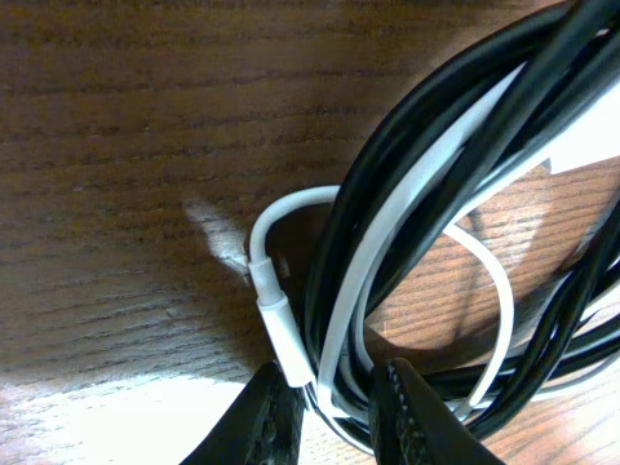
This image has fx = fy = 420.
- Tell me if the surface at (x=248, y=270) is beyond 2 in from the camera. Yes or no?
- yes
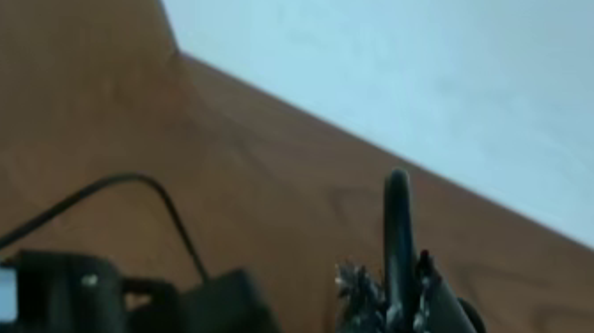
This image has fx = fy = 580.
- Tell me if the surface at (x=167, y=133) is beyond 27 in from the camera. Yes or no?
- yes
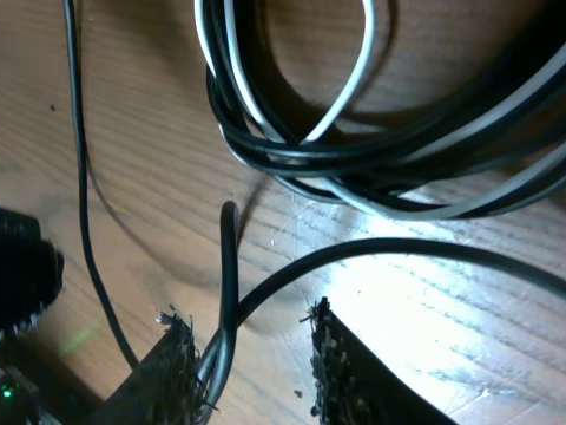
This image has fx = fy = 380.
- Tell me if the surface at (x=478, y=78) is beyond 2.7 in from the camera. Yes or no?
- yes
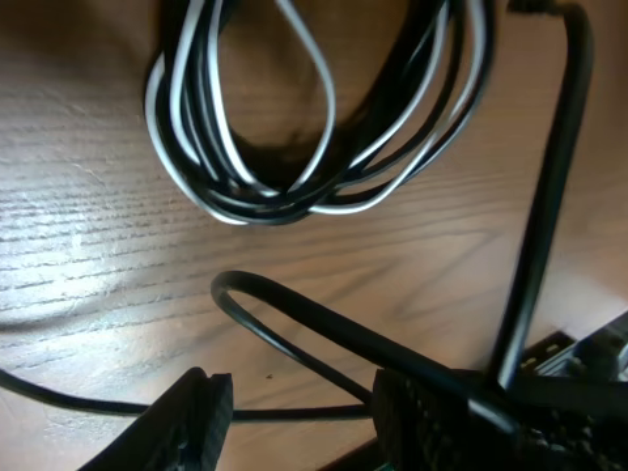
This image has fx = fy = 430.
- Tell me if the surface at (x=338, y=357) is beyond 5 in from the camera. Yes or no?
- yes
